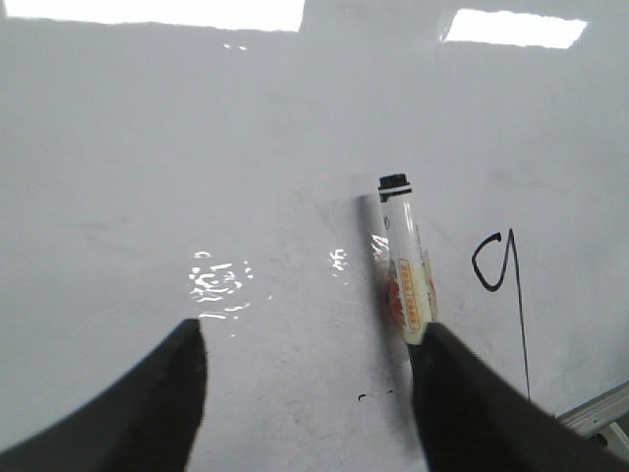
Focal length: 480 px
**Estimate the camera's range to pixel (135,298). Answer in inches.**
approximately 7.4 inches

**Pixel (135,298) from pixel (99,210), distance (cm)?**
approximately 3.6 centimetres

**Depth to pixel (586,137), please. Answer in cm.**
approximately 34.7 centimetres

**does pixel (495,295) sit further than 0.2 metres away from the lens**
yes

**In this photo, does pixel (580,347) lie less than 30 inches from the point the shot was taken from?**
yes

